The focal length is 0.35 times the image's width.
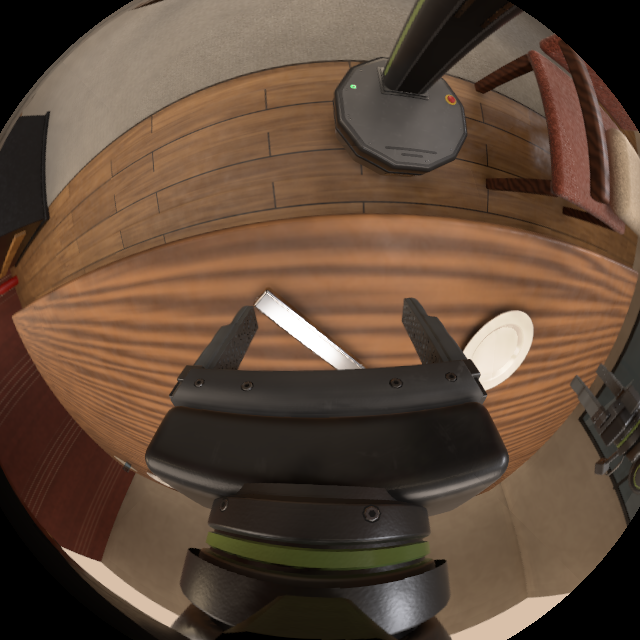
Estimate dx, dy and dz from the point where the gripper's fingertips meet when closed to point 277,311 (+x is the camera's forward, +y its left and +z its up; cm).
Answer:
(17.5, 7.1, 0.8)

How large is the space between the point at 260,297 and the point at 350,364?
19.0cm

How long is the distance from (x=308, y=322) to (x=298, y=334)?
0.03 m

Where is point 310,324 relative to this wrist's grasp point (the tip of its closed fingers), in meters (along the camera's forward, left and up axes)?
(0.187, 0.021, -0.012)

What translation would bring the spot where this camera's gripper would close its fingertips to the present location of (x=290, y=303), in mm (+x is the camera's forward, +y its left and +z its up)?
(187, 53, 21)

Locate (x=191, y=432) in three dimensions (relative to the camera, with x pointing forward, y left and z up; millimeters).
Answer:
(54, 39, -34)

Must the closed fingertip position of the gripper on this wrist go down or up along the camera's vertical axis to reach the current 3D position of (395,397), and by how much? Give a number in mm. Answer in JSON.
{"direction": "down", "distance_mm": 29}

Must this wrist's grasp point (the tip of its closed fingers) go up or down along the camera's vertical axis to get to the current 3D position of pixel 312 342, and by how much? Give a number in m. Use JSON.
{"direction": "down", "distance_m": 0.042}

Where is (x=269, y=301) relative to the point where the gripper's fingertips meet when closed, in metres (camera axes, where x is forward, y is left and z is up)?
(0.167, 0.082, 0.023)

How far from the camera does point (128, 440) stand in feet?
2.72

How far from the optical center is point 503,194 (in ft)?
2.57

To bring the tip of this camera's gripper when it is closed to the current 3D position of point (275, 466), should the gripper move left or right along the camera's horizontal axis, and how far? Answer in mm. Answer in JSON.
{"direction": "left", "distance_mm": 17}

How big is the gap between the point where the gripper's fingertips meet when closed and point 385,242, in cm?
18.9

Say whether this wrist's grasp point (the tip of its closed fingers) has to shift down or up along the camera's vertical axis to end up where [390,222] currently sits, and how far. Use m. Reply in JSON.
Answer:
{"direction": "up", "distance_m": 0.130}

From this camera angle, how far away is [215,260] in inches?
12.52

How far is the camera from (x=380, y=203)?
90.6 centimetres

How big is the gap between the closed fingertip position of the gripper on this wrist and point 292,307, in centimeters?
18.7

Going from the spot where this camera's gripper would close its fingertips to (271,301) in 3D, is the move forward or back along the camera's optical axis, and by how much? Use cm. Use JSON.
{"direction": "forward", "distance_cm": 16.7}

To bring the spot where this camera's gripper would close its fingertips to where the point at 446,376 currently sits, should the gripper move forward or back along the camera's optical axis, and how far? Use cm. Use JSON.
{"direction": "back", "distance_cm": 9.7}
